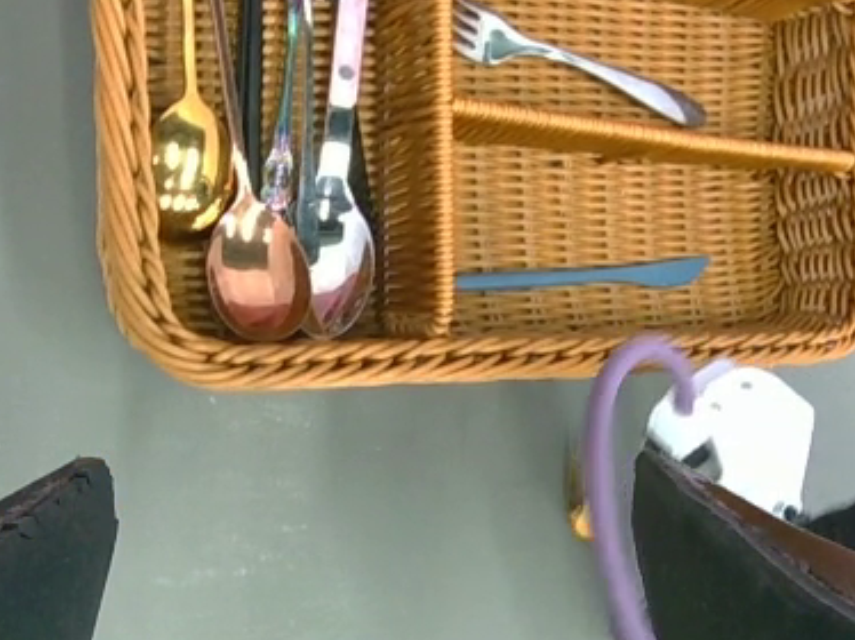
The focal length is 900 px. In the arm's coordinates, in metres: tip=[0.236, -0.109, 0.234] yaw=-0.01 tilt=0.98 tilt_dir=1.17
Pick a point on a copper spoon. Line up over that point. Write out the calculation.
Copper spoon: pixel (257, 277)
Spot straight below the gripper: (93, 415)
Offset right in the image ≈ 0.051 m
Offset up in the image ≈ 0.052 m
Image right, in the arm's axes = (cos(yaw), sin(yaw)) = (cos(-0.01), sin(-0.01)) = (1.000, -0.010)
Image up, in the arm's axes = (-sin(yaw), cos(yaw)) = (0.010, 1.000)
Move = offset right · image right + offset up · image up = 0.051 · (1.000, -0.010) + 0.052 · (0.010, 1.000) = (0.052, 0.051) m
Goal = tip + move = (0.236, -0.109) + (0.052, 0.051) = (0.288, -0.058) m
Distance to move = √(0.052² + 0.051²) = 0.073 m
Lined up before moving (within 0.02 m)? 0.073 ≥ 0.02, so no
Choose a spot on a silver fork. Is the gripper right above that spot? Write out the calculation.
Silver fork: pixel (485, 37)
Spot straight below the gripper: (93, 415)
Offset right in the image ≈ 0.170 m
Offset up in the image ≈ 0.169 m
Image right, in the arm's axes = (cos(yaw), sin(yaw)) = (cos(-0.01), sin(-0.01)) = (1.000, -0.010)
Image up, in the arm's axes = (-sin(yaw), cos(yaw)) = (0.010, 1.000)
Move = offset right · image right + offset up · image up = 0.170 · (1.000, -0.010) + 0.169 · (0.010, 1.000) = (0.172, 0.167) m
Goal = tip + move = (0.236, -0.109) + (0.172, 0.167) = (0.408, 0.058) m
Distance to move = √(0.172² + 0.167²) = 0.240 m
Lined up (within 0.02 m)? 0.240 ≥ 0.02, so no
